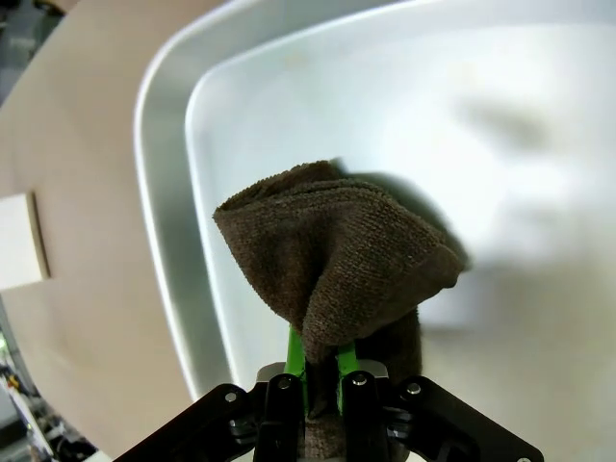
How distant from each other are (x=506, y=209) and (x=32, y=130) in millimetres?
458

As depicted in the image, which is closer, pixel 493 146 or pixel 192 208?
pixel 493 146

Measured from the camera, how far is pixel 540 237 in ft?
0.373

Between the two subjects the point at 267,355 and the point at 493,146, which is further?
the point at 267,355

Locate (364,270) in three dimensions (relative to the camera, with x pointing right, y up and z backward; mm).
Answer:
(18, -10, -111)

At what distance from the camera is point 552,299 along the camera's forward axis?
115 mm

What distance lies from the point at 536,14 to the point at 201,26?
143mm

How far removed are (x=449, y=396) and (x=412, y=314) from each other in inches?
2.13

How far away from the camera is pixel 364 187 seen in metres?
0.125

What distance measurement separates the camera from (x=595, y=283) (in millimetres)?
104

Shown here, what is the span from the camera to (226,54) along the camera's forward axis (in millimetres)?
153

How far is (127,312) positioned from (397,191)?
23.5 cm

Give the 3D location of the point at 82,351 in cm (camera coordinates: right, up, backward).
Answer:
(-27.1, -13.6, -34.6)

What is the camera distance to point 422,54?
0.119 m

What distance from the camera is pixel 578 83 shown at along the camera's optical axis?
9.2 cm

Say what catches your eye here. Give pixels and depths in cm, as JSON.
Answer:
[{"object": "cloth", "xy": [326, 260], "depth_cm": 12.1}, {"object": "tray floor", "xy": [539, 144], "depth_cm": 10.7}]

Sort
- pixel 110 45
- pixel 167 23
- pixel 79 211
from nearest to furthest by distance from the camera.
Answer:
pixel 167 23, pixel 110 45, pixel 79 211

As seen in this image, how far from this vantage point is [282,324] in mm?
179
